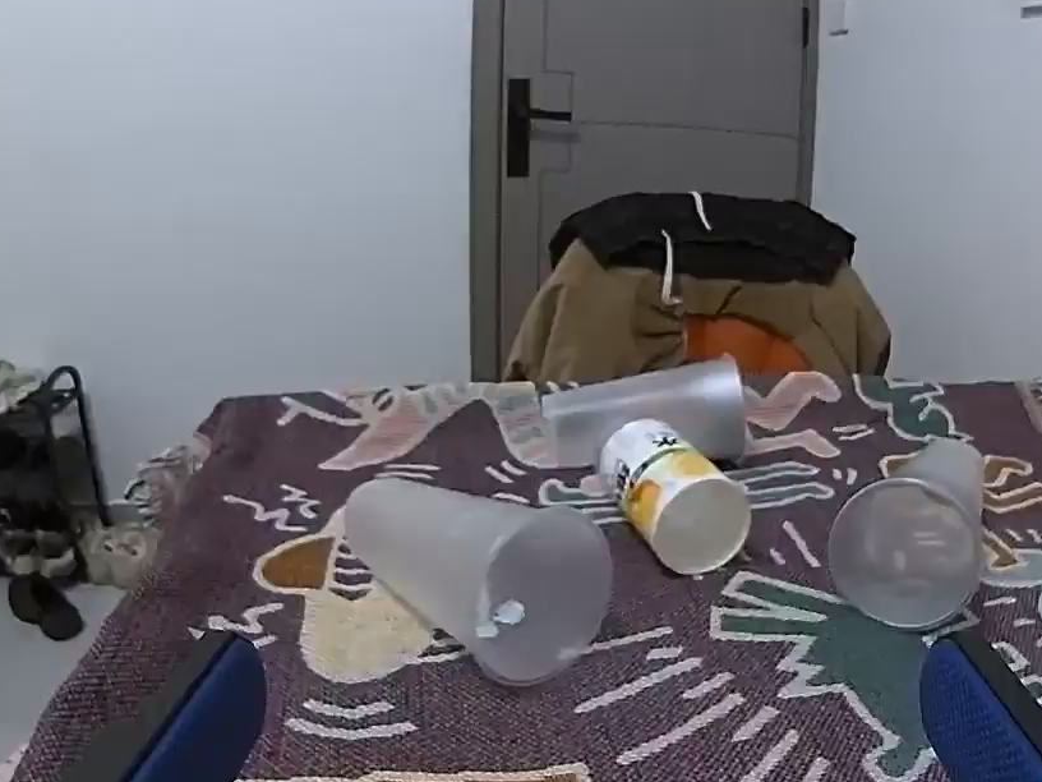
[request] Reading the picture like a line of English text, which of the frosted translucent cup at (x=911, y=534) or the frosted plastic cup at (x=513, y=580) would you reach first? Format: JSON
[reply] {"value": "the frosted plastic cup"}
[request] To decrease the gap between the frosted plastic cup at (x=513, y=580) and the frosted translucent cup at (x=911, y=534) by moving only the frosted plastic cup at (x=513, y=580), do I sweep it left or right in the image? Format: JSON
[reply] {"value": "right"}
